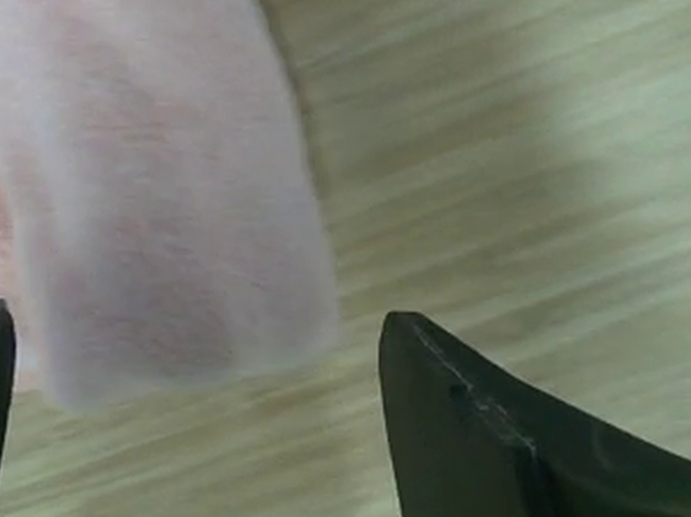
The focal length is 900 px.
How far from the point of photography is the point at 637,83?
209mm

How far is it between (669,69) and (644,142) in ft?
0.056

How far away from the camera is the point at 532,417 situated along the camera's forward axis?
0.343 ft

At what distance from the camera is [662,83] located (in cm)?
20.9

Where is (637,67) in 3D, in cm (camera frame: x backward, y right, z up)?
(-20.9, 6.5, 4.3)

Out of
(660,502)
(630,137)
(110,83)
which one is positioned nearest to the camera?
(660,502)

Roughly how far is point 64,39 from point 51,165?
1.9 cm

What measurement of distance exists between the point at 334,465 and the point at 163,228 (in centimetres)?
9.7

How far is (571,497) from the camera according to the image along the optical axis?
8.1 centimetres

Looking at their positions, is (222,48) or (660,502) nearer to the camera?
(660,502)

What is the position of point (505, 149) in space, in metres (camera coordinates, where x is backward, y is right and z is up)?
(-0.210, 0.036, 0.025)

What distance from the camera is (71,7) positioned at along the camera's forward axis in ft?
0.424

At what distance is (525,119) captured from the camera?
0.210 meters

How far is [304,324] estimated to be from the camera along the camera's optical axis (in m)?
0.144

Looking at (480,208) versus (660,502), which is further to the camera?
(480,208)

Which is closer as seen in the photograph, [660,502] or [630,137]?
[660,502]

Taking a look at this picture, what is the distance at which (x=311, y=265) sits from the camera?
142 mm

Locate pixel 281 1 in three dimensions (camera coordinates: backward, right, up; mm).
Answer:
(-210, -15, 61)

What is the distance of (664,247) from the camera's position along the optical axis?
0.210m

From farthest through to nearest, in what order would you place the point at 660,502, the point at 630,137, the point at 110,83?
the point at 630,137 > the point at 110,83 > the point at 660,502

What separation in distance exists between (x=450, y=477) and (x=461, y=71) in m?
0.118

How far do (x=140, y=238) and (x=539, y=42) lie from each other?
114mm

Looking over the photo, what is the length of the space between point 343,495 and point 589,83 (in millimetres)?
110
